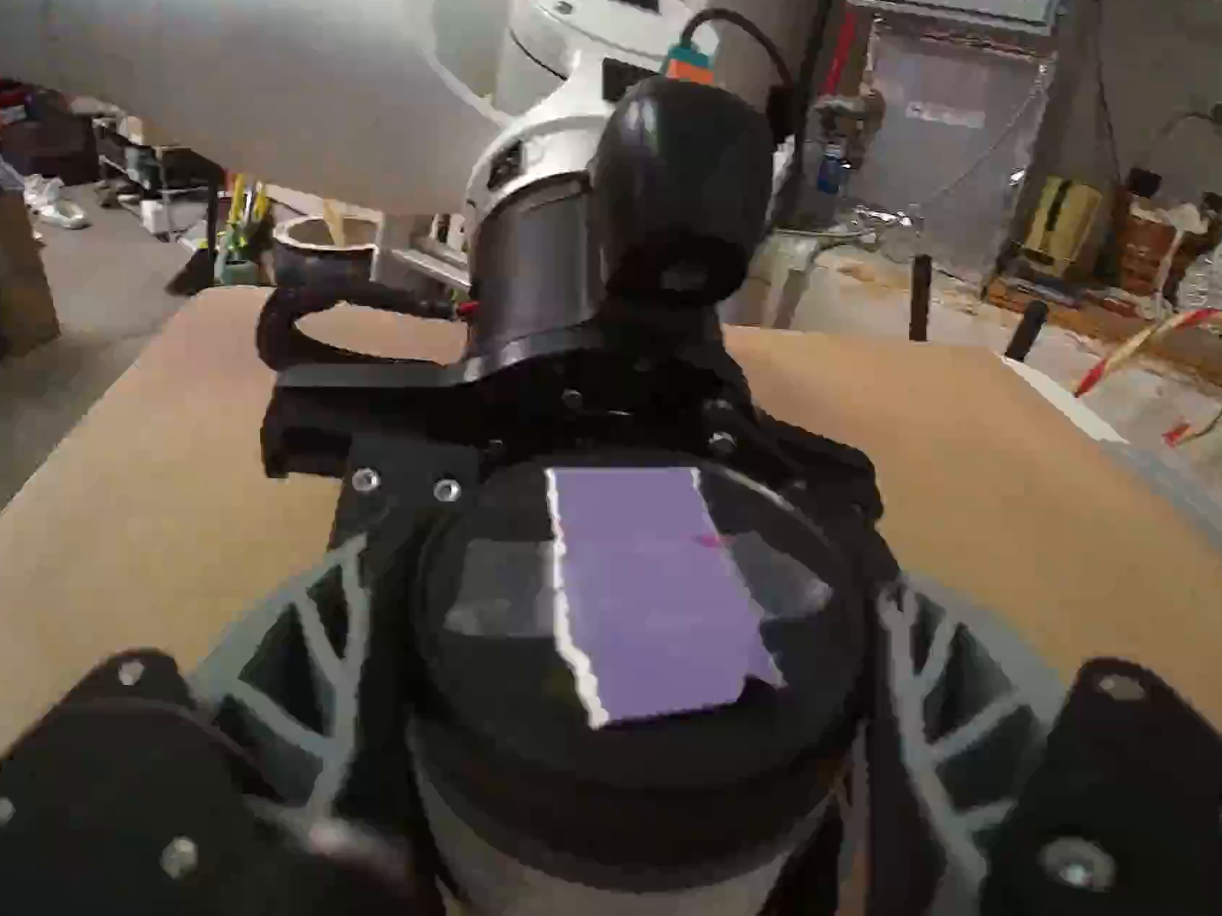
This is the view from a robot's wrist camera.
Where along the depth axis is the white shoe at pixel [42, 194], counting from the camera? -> ~277.2 cm
